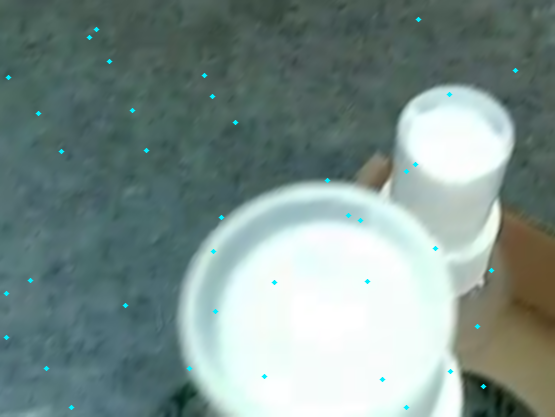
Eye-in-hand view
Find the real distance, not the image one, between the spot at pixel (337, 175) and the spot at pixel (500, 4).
Looks like 11.2cm.
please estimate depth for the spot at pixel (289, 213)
The depth is 6.7cm.
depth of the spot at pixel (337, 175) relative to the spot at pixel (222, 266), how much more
20.3cm.
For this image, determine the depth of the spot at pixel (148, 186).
Maybe 27.4cm.
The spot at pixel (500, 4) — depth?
Looks like 30.5cm.
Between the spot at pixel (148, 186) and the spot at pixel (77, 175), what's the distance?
2.7cm or so.
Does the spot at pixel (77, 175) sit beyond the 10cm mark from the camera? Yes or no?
yes
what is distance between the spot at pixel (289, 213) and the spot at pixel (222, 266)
It's about 0.8cm.
